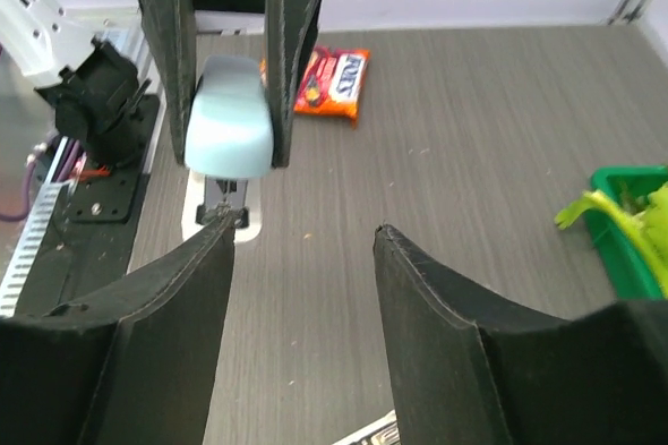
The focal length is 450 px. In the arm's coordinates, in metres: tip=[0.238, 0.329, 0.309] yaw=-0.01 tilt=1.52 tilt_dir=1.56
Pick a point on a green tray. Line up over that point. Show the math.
Green tray: at (632, 280)
Where the gripper would land: (304, 403)
Offset right in the image ≈ 0.296 m
Offset up in the image ≈ 0.094 m
Image right, in the arm's axes = (cos(yaw), sin(yaw)) = (cos(-0.01), sin(-0.01)) = (1.000, -0.010)
Image up, in the arm's axes = (-sin(yaw), cos(yaw)) = (0.010, 1.000)
Move = offset right × image right + offset up × image up = 0.296 × (1.000, -0.010) + 0.094 × (0.010, 1.000) = (0.297, 0.091) m
Target = tip + move = (0.238, 0.329) + (0.297, 0.091) = (0.535, 0.420) m
Distance to move = √(0.297² + 0.091²) = 0.311 m
Lined up to begin with (within 0.02 m)? 0.311 ≥ 0.02, so no
